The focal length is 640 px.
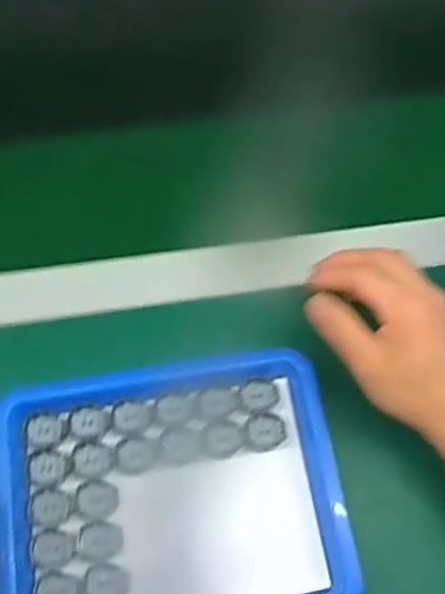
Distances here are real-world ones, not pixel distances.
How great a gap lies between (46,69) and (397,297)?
1214 millimetres

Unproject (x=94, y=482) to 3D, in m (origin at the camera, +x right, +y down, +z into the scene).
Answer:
(-0.085, 0.124, 0.426)

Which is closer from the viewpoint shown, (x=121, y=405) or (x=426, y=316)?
(x=426, y=316)

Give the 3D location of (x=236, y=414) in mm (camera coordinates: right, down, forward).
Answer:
(10, 81, 441)

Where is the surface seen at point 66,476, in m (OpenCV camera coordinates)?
(-0.104, 0.119, 0.426)

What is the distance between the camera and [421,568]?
0.46 m

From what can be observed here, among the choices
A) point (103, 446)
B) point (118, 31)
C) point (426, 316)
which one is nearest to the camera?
point (426, 316)

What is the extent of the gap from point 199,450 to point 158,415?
0.124 ft

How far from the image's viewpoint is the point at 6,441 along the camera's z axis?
1.377ft

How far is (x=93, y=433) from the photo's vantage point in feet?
1.44

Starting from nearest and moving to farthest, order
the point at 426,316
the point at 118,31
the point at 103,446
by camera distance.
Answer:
the point at 426,316
the point at 103,446
the point at 118,31

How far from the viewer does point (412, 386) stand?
15.20 inches

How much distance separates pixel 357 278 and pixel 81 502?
0.23 metres

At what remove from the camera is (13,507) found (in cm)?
41.2

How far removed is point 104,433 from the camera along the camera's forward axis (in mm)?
438

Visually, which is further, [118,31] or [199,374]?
[118,31]

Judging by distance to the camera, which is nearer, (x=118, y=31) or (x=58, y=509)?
(x=58, y=509)

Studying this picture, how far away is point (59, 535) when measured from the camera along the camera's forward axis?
41.1cm

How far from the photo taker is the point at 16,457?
0.42m

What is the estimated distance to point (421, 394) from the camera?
386 millimetres

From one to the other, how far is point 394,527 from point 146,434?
0.20 m

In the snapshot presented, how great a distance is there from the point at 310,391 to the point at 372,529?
5.25 inches

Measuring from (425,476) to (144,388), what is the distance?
21.9 cm
